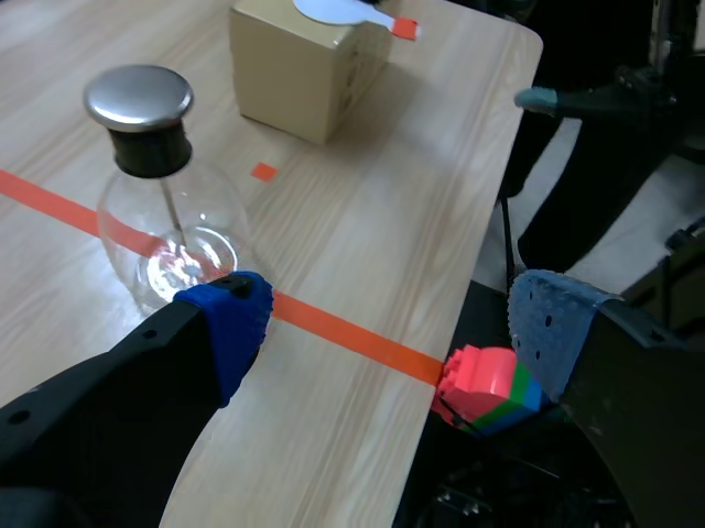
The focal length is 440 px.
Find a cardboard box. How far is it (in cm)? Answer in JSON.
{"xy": [304, 70], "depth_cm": 36.5}
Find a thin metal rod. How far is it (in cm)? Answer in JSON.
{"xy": [162, 180], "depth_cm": 23.8}
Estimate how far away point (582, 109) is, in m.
0.312
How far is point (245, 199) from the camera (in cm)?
37.7
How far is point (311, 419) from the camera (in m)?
0.285
